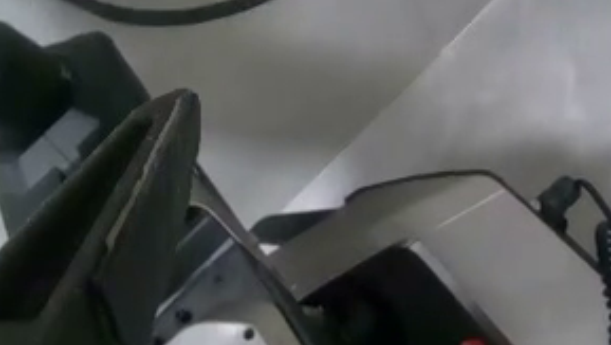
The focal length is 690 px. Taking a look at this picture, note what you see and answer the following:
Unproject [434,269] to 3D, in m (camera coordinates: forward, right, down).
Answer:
(0.614, 0.117, 0.087)

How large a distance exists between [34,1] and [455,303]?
19.23 inches

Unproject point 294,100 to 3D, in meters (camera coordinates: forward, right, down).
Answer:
(0.936, -0.010, -0.096)

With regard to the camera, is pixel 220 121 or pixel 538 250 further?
pixel 220 121

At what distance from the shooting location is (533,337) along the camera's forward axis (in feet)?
1.793

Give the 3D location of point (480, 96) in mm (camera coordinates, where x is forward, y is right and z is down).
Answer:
(925, 242, -104)

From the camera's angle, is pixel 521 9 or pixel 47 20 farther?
pixel 521 9

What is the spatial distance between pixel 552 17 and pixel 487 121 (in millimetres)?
172

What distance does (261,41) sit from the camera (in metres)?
0.852

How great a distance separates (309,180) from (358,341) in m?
0.419

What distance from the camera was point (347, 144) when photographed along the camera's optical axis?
40.55 inches

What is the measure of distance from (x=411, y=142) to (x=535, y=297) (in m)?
0.432

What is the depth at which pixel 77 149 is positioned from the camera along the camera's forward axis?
0.586 metres

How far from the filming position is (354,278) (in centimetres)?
66.9

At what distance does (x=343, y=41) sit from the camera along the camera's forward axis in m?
0.906

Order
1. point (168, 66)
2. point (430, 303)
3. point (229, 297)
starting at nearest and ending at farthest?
point (229, 297)
point (430, 303)
point (168, 66)

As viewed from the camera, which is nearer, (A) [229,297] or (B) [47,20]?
(A) [229,297]

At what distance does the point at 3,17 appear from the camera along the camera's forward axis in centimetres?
70.1

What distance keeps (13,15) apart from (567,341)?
0.585m

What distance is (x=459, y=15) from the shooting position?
0.967 m

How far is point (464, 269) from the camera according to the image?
600mm

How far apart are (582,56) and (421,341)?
47.0 cm

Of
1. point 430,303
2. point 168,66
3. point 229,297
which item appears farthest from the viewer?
point 168,66
